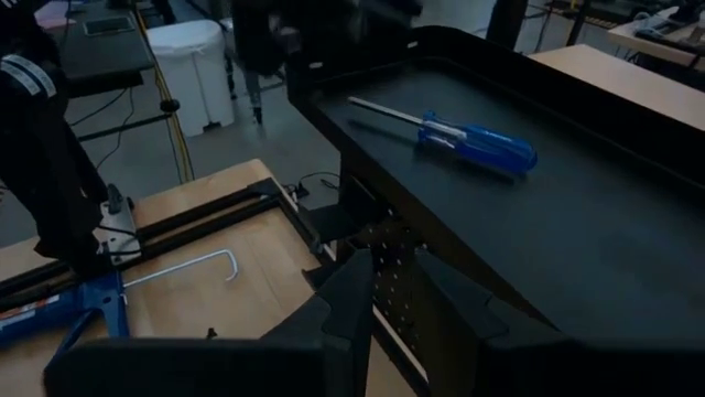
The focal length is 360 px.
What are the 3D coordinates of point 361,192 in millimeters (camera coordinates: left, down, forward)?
(-8, -11, 471)

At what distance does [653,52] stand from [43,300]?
2.251m

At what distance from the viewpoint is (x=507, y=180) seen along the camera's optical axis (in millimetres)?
278

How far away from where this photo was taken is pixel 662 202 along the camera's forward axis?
26.6 cm

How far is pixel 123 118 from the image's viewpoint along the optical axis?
2475 millimetres

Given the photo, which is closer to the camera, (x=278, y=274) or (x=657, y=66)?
(x=278, y=274)

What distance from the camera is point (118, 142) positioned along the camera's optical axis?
2.280 m

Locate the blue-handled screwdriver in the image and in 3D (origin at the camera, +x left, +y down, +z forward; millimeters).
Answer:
(474, 139), at (-96, -49, 290)

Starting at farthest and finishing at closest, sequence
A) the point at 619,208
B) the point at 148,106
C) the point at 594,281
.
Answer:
the point at 148,106
the point at 619,208
the point at 594,281

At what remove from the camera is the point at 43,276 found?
63.7 cm

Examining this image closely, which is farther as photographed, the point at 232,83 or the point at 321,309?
the point at 232,83

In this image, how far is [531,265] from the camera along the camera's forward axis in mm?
218

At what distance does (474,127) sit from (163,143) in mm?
2412

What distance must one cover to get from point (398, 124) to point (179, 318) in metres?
0.508

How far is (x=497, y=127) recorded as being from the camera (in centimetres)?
33.5

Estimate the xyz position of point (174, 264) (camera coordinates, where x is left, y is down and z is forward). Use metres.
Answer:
(0.344, 0.120, 0.681)

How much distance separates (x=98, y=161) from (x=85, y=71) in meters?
1.617

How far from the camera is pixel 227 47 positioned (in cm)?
222.0
